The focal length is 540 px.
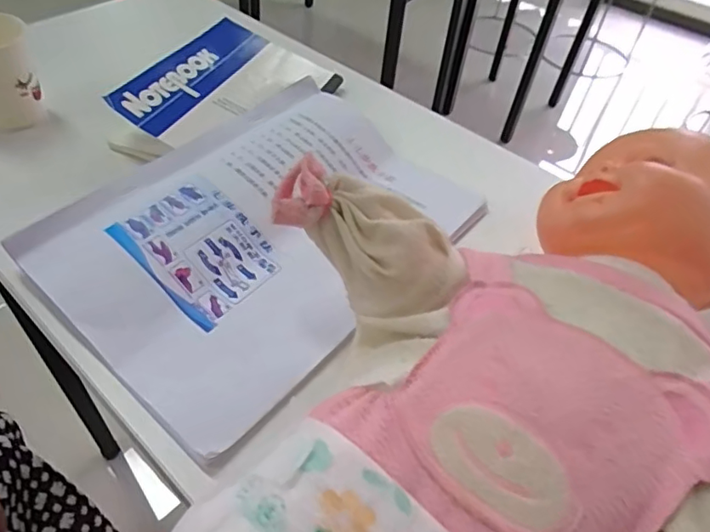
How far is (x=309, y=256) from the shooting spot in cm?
38.9

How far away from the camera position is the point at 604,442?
22.8cm

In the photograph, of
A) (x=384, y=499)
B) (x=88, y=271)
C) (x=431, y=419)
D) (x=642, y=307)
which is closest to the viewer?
(x=384, y=499)

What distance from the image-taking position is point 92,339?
0.322 metres

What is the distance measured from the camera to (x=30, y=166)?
0.459 meters

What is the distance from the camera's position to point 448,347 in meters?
0.270

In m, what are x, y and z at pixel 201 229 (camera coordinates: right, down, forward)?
(-0.109, -0.026, 0.377)

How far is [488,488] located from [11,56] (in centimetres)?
46.5

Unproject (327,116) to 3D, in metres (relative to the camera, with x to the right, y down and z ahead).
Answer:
(-0.026, -0.140, 0.502)

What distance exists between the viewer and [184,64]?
494 mm

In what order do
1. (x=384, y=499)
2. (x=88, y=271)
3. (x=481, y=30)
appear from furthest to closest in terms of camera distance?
(x=481, y=30)
(x=88, y=271)
(x=384, y=499)

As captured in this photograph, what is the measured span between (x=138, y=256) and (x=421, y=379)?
0.214 metres

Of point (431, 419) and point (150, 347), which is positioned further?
point (150, 347)

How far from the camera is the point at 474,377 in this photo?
0.250 metres

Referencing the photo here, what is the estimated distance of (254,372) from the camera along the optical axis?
1.070 feet

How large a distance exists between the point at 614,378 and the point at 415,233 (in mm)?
120

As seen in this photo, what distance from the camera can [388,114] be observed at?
0.566 m

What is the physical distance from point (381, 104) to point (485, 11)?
2.346 metres

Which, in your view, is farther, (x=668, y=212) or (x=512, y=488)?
(x=668, y=212)

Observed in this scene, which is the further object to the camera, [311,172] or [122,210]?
[122,210]

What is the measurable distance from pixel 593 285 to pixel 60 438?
48.30 inches

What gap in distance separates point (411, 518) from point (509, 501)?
39 millimetres

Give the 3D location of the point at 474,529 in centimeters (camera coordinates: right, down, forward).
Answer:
(4.5, 10.0, 20.6)
